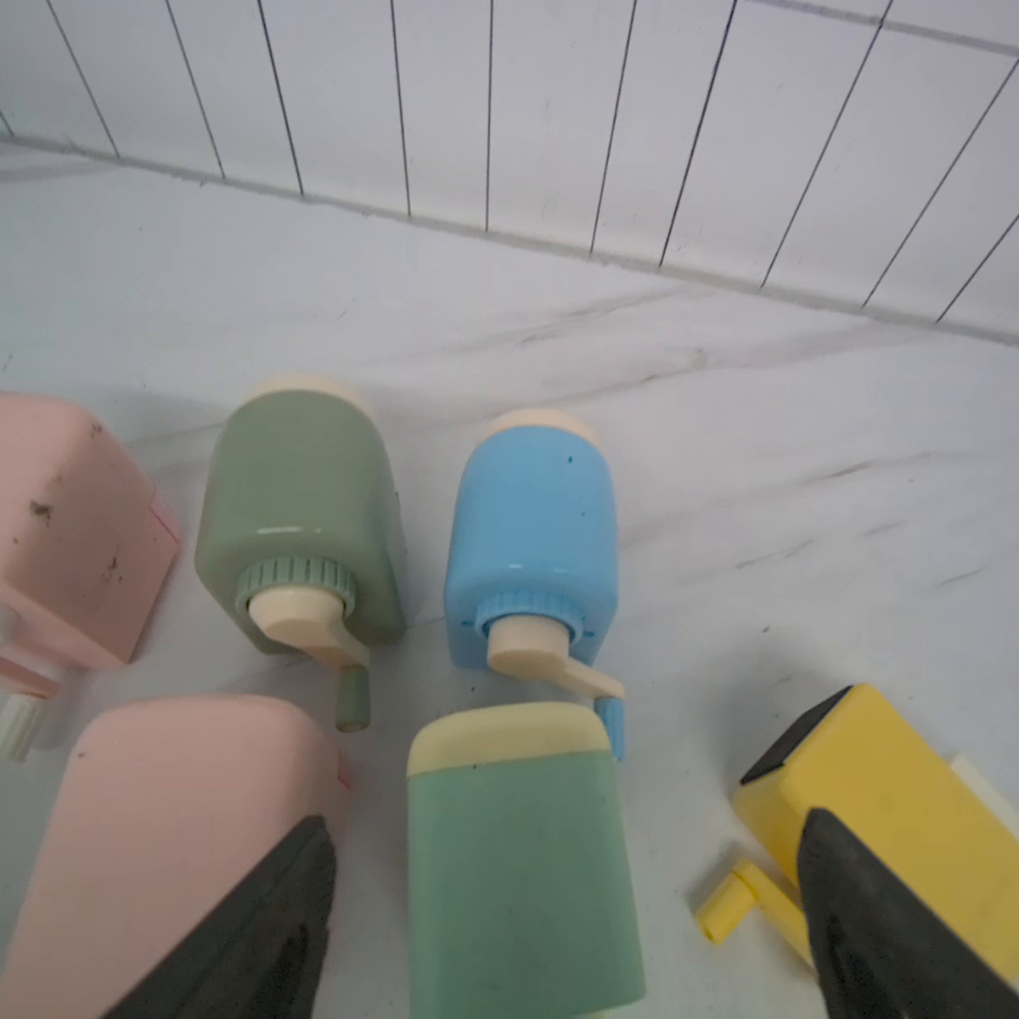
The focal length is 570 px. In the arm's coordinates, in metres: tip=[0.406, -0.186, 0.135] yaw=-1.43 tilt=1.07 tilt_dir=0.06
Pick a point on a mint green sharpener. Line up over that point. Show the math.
Mint green sharpener: at (520, 866)
Spot straight below the gripper: (517, 859)
Offset right in the picture ≈ 0.001 m
Offset up in the picture ≈ -0.001 m
Picture right, in the arm's axes = (cos(yaw), sin(yaw)) = (cos(-1.43), sin(-1.43)) = (0.140, -0.990)
Picture up, in the arm's axes = (-sin(yaw), cos(yaw)) = (0.990, 0.140)
Move = offset right · picture right + offset up · picture up = 0.001 · (0.140, -0.990) + (-0.001) · (0.990, 0.140) = (-0.001, -0.001) m
New position = tip + move = (0.406, -0.186) + (-0.001, -0.001) = (0.405, -0.187) m
Distance to move = √((-0.001)² + (-0.001)²) = 0.001 m
Already lined up (within 0.02 m)? 0.001 < 0.02, so yes
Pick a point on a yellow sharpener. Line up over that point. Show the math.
Yellow sharpener: at (908, 828)
Spot straight below the gripper: (517, 859)
Offset right in the picture ≈ 0.121 m
Offset up in the picture ≈ 0.011 m
Picture right, in the arm's axes = (cos(yaw), sin(yaw)) = (cos(-1.43), sin(-1.43)) = (0.140, -0.990)
Picture up, in the arm's axes = (-sin(yaw), cos(yaw)) = (0.990, 0.140)
Move = offset right · picture right + offset up · picture up = 0.121 · (0.140, -0.990) + 0.011 · (0.990, 0.140) = (0.028, -0.118) m
New position = tip + move = (0.406, -0.186) + (0.028, -0.118) = (0.434, -0.304) m
Distance to move = √(0.028² + (-0.118)²) = 0.121 m
Already lined up (within 0.02 m)? 0.121 ≥ 0.02, so no
